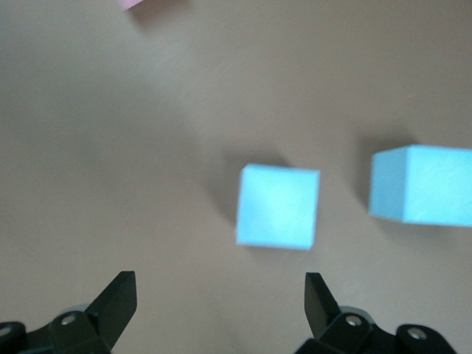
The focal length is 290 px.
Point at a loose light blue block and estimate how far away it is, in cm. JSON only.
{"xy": [277, 206], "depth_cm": 22.6}
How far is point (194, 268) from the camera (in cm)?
28.2
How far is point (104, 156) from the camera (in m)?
0.281
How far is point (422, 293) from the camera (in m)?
0.286
